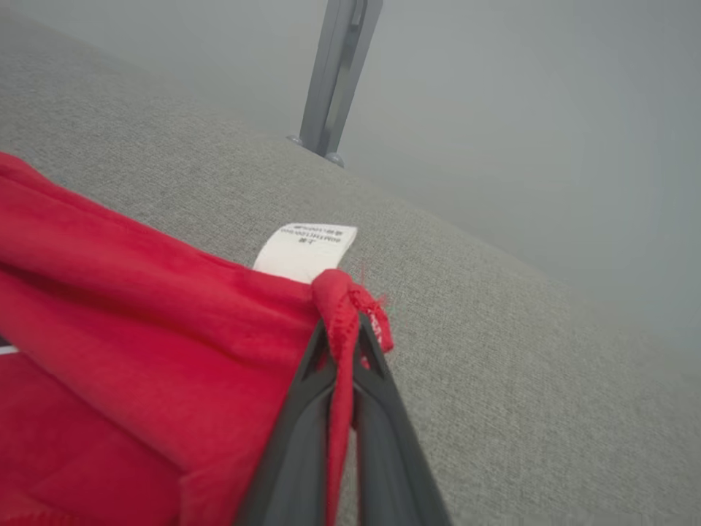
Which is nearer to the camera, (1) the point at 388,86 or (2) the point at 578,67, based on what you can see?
(2) the point at 578,67

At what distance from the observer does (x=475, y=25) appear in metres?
0.470

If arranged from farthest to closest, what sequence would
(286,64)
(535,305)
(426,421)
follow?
(286,64)
(535,305)
(426,421)

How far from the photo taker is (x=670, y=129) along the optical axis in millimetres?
435

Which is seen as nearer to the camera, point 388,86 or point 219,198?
point 219,198

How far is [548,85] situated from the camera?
0.467 m

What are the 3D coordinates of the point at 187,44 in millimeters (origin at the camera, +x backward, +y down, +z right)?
(-626, -373, -279)

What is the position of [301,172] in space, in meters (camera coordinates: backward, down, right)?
(-0.292, -0.071, -0.039)

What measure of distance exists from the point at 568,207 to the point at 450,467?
0.492 metres

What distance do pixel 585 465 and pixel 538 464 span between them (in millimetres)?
30

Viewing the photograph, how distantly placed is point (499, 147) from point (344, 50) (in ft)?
0.870

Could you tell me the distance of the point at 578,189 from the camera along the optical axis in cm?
50.6

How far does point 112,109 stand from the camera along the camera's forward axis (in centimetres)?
26.1

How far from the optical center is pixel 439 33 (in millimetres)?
490

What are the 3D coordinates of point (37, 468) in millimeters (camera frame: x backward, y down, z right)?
(-92, 59, -90)

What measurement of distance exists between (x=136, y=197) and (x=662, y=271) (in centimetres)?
63.7

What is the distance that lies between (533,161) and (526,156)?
0.46 inches

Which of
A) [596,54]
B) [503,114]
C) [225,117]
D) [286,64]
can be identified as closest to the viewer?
[225,117]

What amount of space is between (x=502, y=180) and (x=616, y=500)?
0.458 m

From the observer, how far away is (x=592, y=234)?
525 mm

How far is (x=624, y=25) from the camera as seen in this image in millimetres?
411

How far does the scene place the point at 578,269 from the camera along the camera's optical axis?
0.555 m
